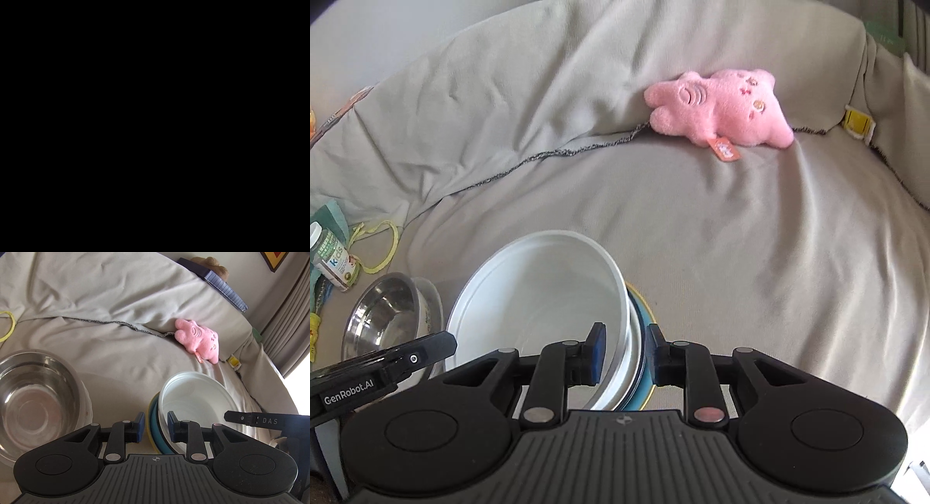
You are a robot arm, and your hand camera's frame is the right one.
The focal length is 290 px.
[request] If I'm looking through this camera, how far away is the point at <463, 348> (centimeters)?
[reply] 15.2 centimeters.
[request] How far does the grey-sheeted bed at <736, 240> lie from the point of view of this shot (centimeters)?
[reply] 31.6 centimeters.
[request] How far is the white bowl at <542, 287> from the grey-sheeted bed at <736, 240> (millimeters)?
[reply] 234 millimeters.
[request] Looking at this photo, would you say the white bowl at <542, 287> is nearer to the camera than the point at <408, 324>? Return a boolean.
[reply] True
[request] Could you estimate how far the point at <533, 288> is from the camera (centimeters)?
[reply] 17.0 centimeters.
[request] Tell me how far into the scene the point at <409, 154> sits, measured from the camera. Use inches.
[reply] 17.0 inches.
